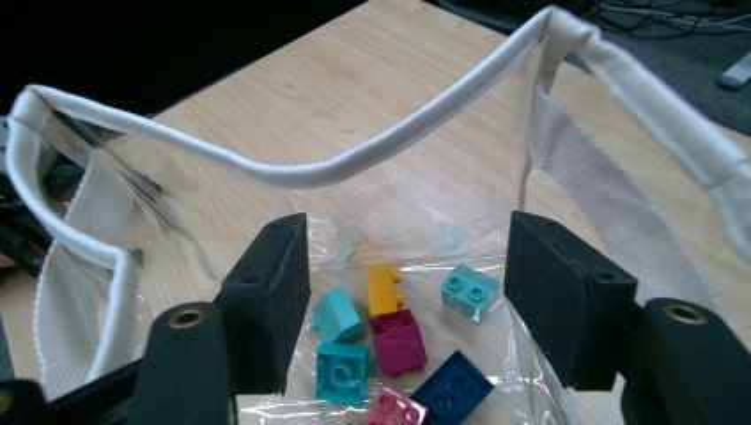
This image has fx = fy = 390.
To grasp the magenta brick near x=397, y=337, the gripper must open about 0.03 meters.
Measured from the camera, the bag near x=178, y=220 is 0.37 meters away.
